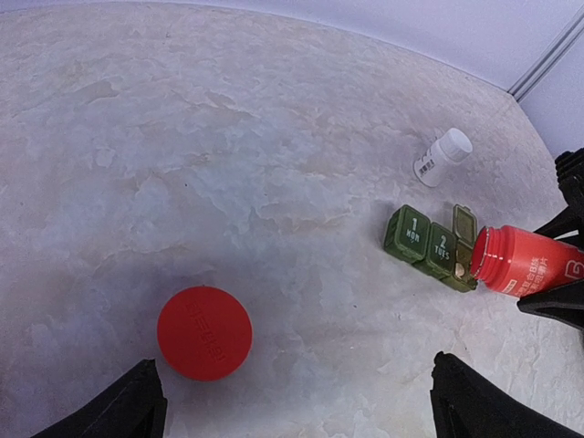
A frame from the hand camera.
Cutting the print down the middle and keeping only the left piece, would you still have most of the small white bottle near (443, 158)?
no
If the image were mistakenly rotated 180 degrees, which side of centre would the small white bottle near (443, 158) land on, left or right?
left
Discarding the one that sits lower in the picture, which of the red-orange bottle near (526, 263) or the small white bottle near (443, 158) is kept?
the small white bottle
